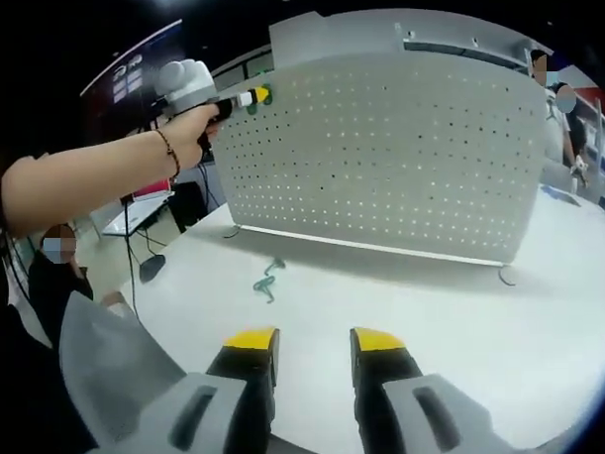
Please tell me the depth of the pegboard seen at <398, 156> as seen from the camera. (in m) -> 0.298 m
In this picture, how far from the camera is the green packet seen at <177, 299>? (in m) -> not in view
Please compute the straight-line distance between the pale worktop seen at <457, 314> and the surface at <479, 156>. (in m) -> 0.251 m
